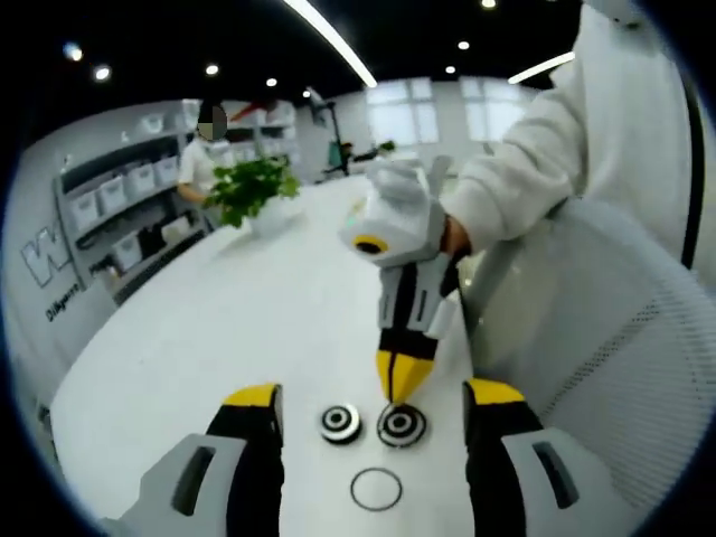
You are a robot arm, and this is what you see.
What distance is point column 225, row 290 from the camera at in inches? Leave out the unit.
20.1
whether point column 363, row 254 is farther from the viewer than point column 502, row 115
No.
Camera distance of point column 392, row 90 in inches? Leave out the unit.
147.2
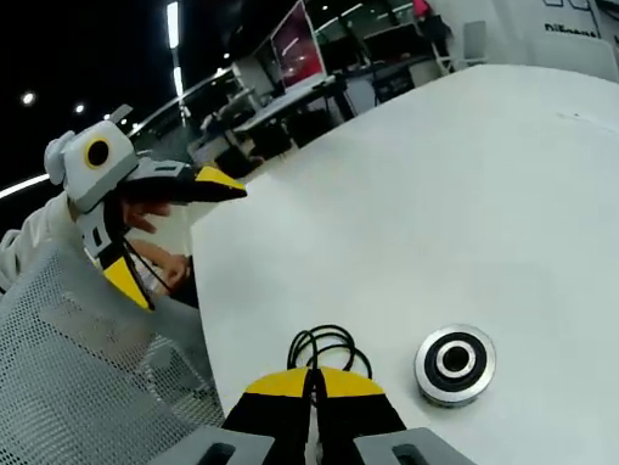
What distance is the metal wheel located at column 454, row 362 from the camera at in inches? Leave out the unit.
3.7
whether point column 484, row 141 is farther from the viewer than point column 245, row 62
No.
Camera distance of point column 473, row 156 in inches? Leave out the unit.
9.3
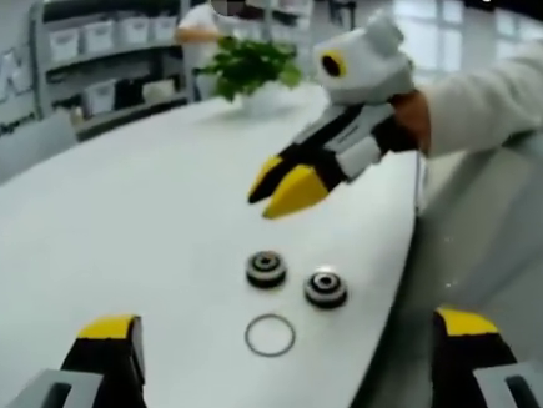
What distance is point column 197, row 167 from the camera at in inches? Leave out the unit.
21.9
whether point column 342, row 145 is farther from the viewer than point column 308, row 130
No.
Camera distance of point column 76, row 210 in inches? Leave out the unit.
17.3
